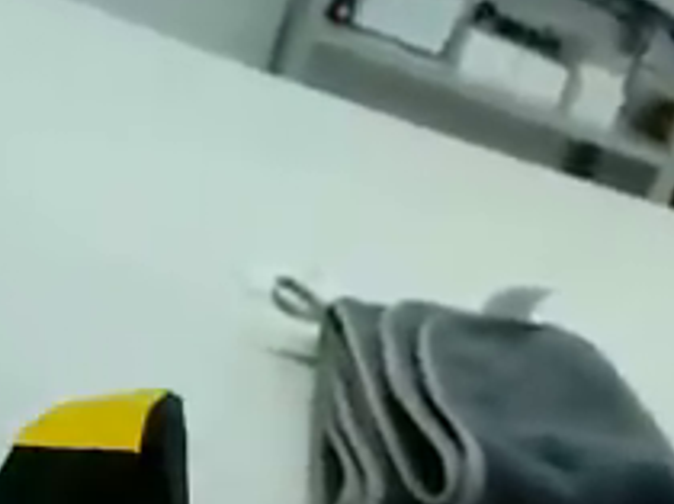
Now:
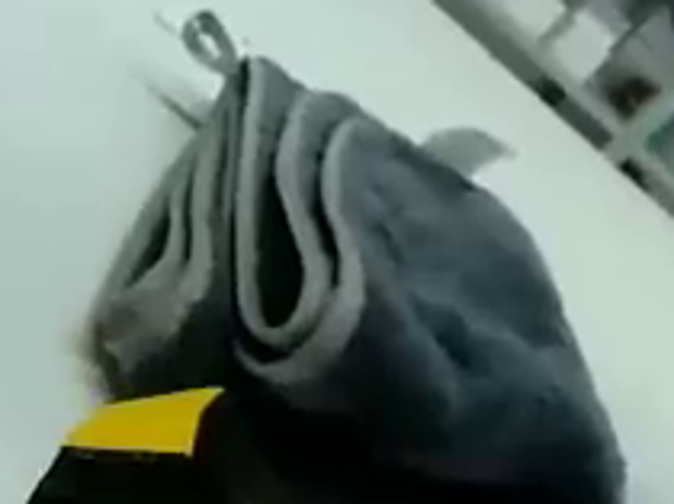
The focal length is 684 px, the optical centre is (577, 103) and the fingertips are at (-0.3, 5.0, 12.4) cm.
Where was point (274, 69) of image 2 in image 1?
[355, 304]
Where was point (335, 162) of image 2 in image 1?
[428, 361]
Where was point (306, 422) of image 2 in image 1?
out of view
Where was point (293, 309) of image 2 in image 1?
[444, 480]
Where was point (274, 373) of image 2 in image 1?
out of view
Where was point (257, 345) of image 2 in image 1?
out of view
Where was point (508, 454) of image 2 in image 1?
out of view
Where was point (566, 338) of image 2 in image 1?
[642, 420]
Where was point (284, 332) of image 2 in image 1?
[444, 496]
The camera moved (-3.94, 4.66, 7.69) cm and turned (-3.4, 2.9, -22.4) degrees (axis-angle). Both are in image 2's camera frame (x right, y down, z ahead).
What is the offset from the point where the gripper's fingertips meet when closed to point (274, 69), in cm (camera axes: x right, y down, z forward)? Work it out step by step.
Match in image 1: (355, 304)
Lens distortion: too large to triangulate
Depth by eye ≈ 27.7 cm
Right of the camera ≈ -13.2 cm
Down from the camera ≈ -1.5 cm
From the fingertips = (right, down, depth) - fingertips = (-13.2, -1.5, 27.7) - (-0.3, 5.0, 12.4) = (-12.9, -6.5, 15.3) cm
Would the fingertips close on that exact spot? no
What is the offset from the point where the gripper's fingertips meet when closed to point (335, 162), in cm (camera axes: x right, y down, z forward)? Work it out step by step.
Match in image 1: (428, 361)
Lens distortion: too large to triangulate
Depth by eye ≈ 24.4 cm
Right of the camera ≈ -9.1 cm
Down from the camera ≈ 2.2 cm
From the fingertips = (right, down, depth) - fingertips = (-9.1, 2.2, 24.4) - (-0.3, 5.0, 12.4) = (-8.8, -2.8, 12.0) cm
Would the fingertips close on that exact spot? no
